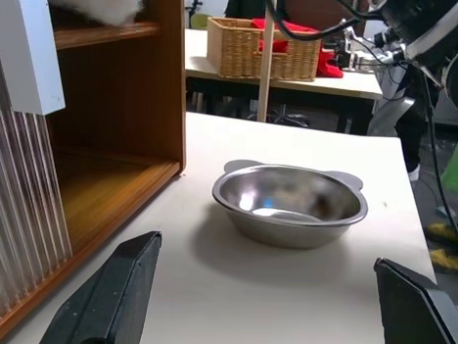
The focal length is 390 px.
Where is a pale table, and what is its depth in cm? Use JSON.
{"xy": [265, 326], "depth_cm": 26.7}
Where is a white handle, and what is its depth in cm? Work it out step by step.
Pixel: (25, 46)
Endpoints: (0, 57), (54, 43)
Size in the image = sqrt((54 - 0)^2 + (57 - 43)^2) = 56 px
Real size: about 2.6 cm
Distance from the camera = focal length * real size / size in the image = 390 * 2.6 / 56 = 18.1 cm
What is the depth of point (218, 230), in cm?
37.0
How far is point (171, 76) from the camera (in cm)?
39.6
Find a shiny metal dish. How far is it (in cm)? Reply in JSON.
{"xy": [290, 202], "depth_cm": 40.8}
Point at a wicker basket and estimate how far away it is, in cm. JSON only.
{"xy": [256, 45], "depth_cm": 97.1}
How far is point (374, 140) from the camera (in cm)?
64.8
